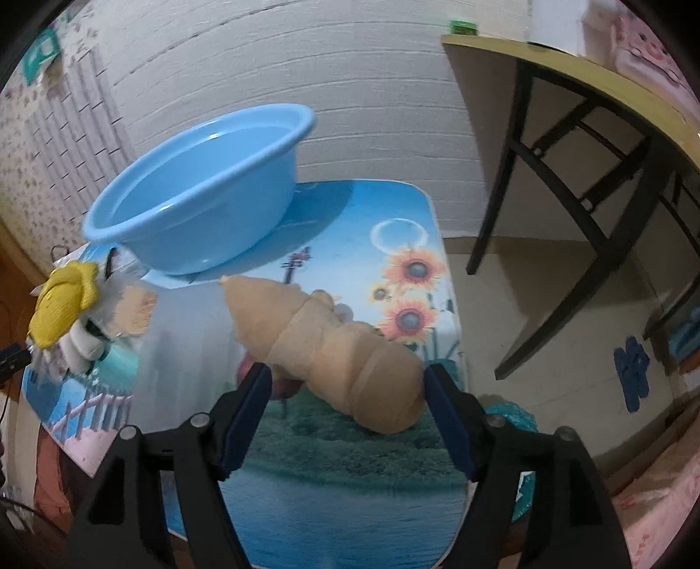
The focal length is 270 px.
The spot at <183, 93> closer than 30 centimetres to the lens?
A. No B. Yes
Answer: A
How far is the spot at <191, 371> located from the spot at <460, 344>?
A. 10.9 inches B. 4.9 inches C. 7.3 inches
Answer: C
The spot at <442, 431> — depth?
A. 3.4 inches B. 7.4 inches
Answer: A
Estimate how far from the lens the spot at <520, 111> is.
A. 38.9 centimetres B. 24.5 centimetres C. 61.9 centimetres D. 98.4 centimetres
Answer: A
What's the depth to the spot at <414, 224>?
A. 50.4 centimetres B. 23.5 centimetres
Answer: B
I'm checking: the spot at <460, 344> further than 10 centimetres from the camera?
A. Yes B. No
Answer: A
